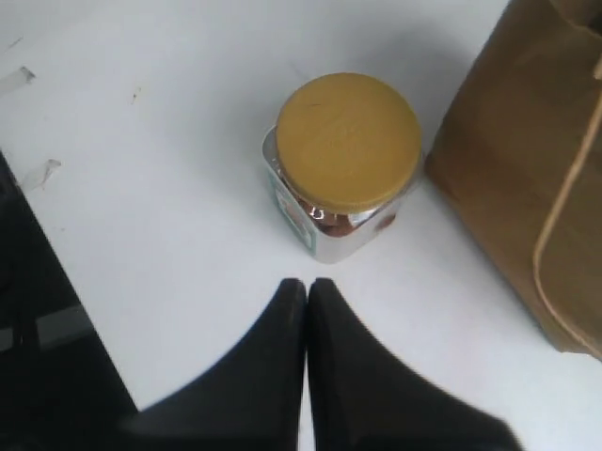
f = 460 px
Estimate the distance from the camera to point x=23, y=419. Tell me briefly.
About 402 mm from the camera.
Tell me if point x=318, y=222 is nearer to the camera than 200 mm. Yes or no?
no
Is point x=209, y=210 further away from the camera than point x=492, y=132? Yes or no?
yes
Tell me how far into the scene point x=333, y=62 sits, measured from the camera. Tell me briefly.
Looks like 497 mm.
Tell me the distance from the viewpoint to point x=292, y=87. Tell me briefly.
489 mm from the camera.
